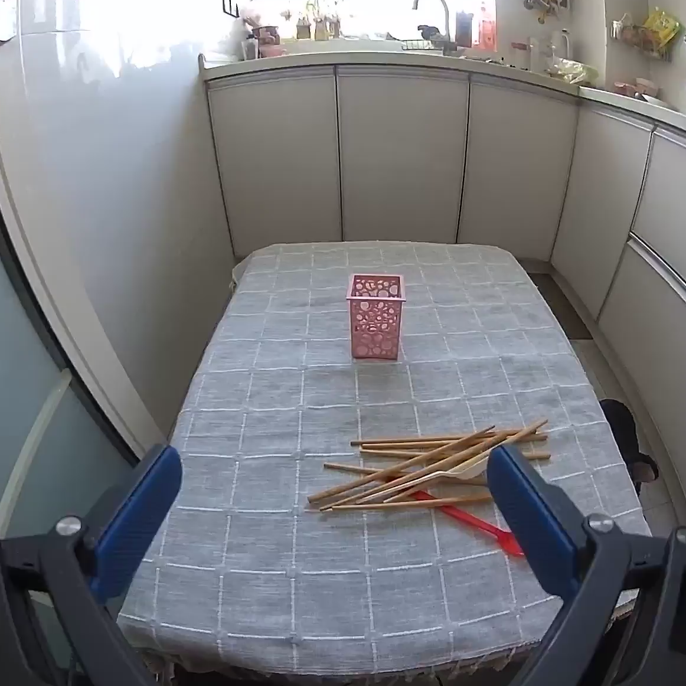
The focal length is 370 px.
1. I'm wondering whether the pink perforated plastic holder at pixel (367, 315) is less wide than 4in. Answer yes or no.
Yes
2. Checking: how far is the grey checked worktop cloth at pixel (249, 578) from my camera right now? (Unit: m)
0.286m
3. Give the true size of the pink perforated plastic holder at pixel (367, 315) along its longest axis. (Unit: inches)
4.6in
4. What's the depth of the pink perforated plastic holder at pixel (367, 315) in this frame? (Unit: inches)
18.3in
